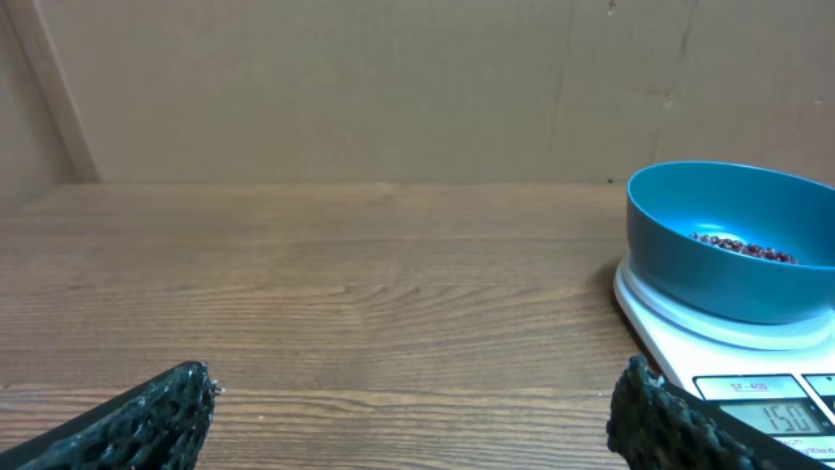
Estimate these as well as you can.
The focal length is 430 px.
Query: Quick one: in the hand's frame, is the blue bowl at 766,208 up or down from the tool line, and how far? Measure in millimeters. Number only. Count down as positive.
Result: +68
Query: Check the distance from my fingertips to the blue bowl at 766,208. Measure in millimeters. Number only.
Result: 417
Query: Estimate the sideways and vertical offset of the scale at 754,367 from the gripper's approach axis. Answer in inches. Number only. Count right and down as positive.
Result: (+9.1, +5.3)
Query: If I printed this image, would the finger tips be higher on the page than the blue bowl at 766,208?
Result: no
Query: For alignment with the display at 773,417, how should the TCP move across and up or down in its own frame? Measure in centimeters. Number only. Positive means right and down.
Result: (+21.9, +14.2)
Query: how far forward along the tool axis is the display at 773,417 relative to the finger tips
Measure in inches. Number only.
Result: 4.5
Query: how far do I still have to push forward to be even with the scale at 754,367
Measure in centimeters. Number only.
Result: 14.8
